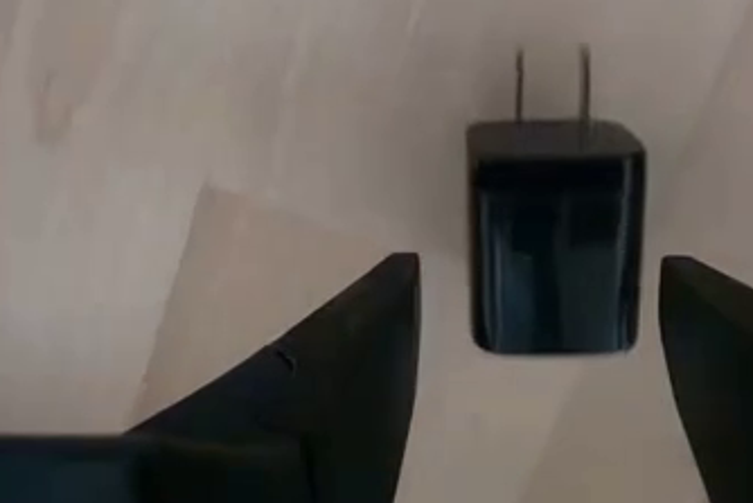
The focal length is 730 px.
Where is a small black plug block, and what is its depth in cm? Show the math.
Location: (555, 235)
Endpoints: (470, 201), (643, 201)
Apparent span = 643 − 470 = 173 px
Real span ≈ 3.1 cm
Depth = focal length × real span ÷ apparent span = 730 × 3.1 ÷ 173 = 13.1 cm
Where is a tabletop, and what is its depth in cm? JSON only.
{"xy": [129, 14], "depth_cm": 15.0}
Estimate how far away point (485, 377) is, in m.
0.17
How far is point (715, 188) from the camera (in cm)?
16.2
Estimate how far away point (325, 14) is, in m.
0.15
